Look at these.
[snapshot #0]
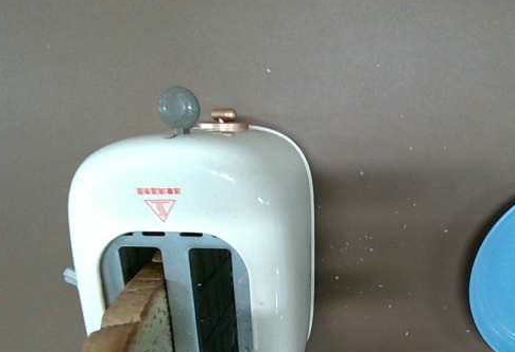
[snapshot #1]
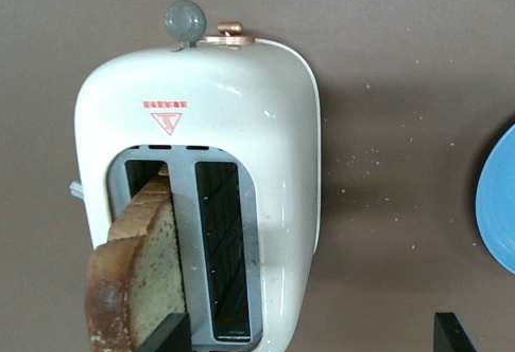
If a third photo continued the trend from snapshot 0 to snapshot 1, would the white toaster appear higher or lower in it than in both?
higher
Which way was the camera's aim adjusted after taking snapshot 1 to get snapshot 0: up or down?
up
